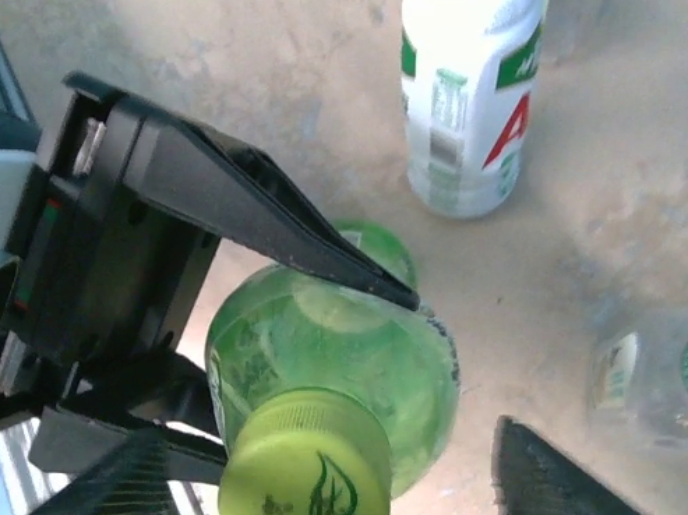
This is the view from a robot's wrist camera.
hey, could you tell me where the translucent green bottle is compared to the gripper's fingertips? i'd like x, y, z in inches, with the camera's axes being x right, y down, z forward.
(-0.3, -0.5, 1.1)
